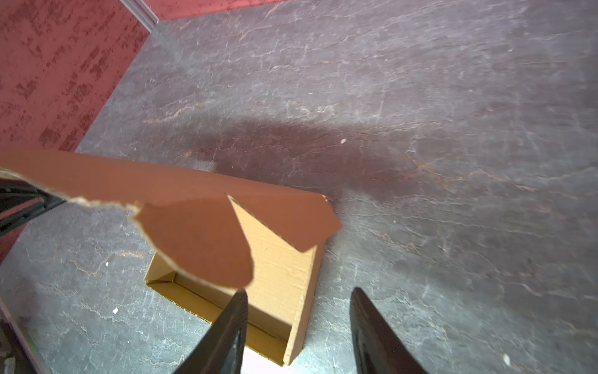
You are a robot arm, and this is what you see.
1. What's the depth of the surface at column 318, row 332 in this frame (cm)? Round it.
about 21 cm
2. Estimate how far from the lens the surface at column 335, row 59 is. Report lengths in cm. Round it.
about 33 cm
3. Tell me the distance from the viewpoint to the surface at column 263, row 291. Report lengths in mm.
about 244 mm
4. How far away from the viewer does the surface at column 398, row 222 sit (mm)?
about 220 mm
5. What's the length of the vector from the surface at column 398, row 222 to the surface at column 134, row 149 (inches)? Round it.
about 20 in
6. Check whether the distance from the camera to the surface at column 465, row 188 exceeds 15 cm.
yep
